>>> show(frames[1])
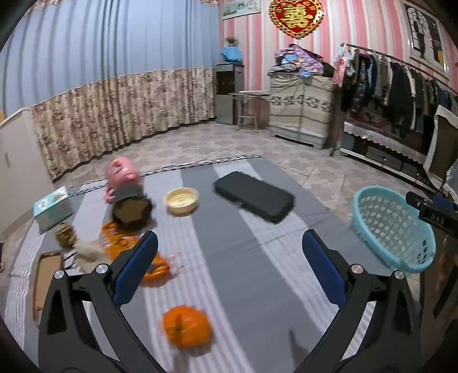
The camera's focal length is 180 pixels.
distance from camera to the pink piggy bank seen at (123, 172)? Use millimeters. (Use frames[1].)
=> 316 millimetres
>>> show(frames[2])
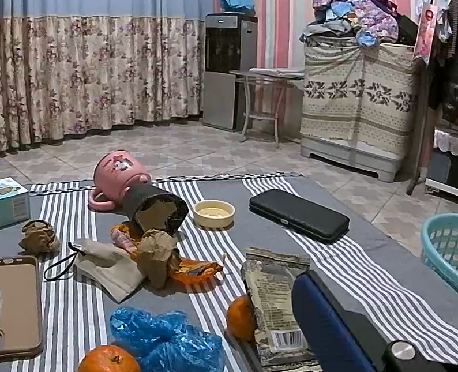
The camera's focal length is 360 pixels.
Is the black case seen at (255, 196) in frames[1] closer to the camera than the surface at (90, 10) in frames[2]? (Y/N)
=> Y
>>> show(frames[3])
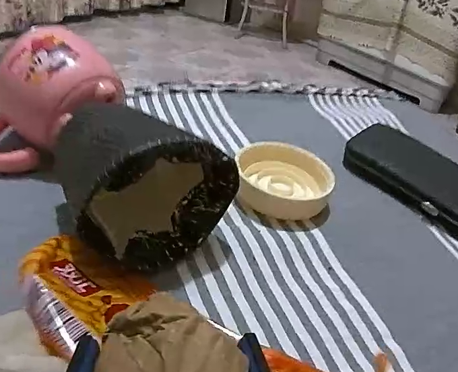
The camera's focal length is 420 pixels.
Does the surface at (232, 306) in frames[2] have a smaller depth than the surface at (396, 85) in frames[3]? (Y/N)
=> Y
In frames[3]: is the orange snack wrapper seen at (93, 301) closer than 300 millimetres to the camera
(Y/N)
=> Y
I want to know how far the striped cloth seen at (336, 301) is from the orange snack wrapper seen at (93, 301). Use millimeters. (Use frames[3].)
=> 115 millimetres
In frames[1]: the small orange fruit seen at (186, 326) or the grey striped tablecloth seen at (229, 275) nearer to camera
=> the small orange fruit
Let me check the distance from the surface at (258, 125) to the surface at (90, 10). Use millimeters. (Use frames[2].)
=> 1673 millimetres
